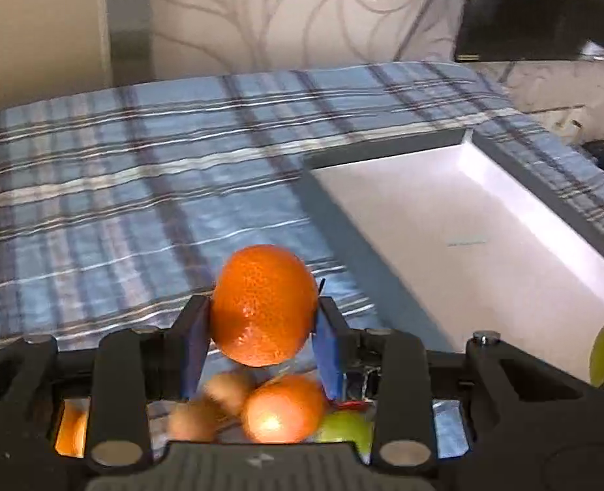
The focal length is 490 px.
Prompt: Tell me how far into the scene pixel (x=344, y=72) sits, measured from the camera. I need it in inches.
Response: 20.9 inches from the camera.

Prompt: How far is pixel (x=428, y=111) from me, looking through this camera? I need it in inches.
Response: 19.9 inches or so.

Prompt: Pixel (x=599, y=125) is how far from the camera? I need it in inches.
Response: Approximately 46.4 inches.

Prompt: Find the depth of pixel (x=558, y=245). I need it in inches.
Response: Looks like 13.6 inches.

